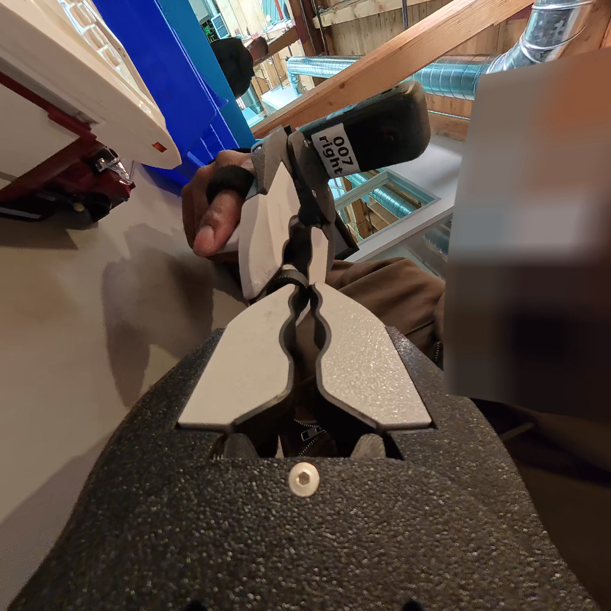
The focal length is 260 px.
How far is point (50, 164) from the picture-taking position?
10.5 centimetres

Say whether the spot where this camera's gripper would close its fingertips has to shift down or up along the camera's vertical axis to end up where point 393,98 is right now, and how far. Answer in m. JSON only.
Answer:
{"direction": "up", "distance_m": 0.119}

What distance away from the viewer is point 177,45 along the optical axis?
252 mm

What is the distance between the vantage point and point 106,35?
0.12 metres

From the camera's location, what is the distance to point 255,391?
71 mm

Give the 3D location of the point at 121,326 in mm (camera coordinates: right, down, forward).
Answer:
(-105, 12, 147)

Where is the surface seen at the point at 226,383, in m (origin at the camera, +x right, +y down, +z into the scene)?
(-0.023, 0.022, 0.073)

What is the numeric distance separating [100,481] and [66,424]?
0.07 meters

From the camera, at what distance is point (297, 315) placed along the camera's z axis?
12.6 cm

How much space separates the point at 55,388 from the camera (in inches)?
3.95

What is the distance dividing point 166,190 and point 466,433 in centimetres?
37.8

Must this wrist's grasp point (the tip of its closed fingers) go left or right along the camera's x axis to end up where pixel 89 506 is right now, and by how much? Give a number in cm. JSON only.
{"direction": "left", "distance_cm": 4.1}

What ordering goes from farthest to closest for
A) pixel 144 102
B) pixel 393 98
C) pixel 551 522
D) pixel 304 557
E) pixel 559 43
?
pixel 559 43 > pixel 551 522 > pixel 393 98 > pixel 144 102 > pixel 304 557

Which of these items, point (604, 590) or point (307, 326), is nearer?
point (604, 590)

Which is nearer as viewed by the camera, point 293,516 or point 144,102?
point 293,516

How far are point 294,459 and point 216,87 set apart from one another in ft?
3.17

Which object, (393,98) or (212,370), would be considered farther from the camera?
(393,98)

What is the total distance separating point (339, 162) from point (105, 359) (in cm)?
20.8

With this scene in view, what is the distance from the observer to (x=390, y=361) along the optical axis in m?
0.08

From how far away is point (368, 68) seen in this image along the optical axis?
57.37 inches

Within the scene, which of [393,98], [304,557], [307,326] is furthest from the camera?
[307,326]

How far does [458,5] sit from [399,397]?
2343mm

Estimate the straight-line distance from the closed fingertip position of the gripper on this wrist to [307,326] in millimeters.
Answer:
221

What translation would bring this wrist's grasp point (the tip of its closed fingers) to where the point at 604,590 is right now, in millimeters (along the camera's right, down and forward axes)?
(188, 189, 17)

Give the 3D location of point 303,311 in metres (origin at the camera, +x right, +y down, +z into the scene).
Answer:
(-0.001, 0.003, 0.144)

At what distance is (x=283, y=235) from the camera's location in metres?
0.14

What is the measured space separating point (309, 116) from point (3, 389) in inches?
72.10
